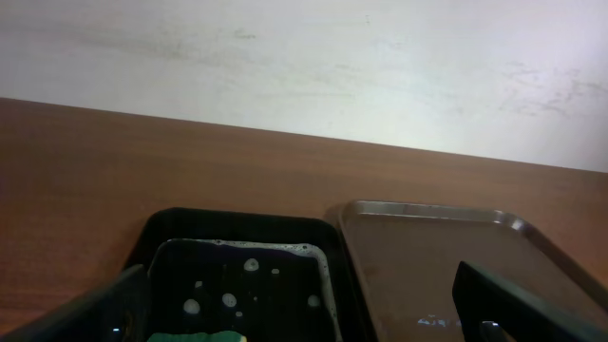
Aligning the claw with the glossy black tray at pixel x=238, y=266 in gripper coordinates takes 2.6 inches to the left and 5.8 inches down.
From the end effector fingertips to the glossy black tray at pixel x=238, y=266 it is 9.0 inches.
